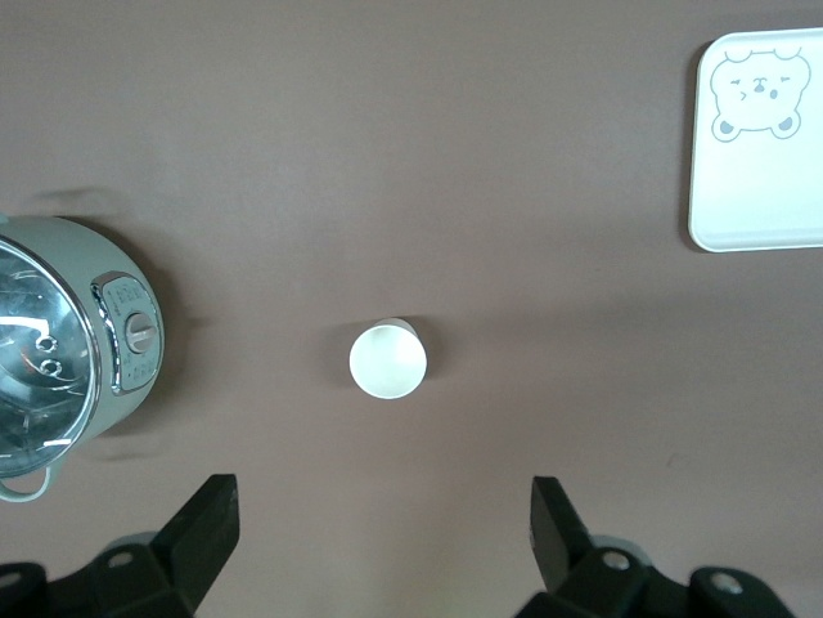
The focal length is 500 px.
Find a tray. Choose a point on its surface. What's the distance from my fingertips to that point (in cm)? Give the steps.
Where the fingertips would meet: pixel (384, 503), depth: about 16.4 cm
Tray: pixel (759, 110), depth: about 52.4 cm
Forward = object depth - fingertip depth = 52.4 - 16.4 = 36.0 cm
Right of the fingertips: about 37.5 cm
Down from the fingertips: about -27.9 cm
Distance = sqrt(forward^2 + right^2 + down^2) = sqrt(36.0^2 + 37.5^2 + (-27.9)^2) = 59.0 cm
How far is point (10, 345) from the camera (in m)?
0.518
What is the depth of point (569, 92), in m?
0.524
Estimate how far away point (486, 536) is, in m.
0.631
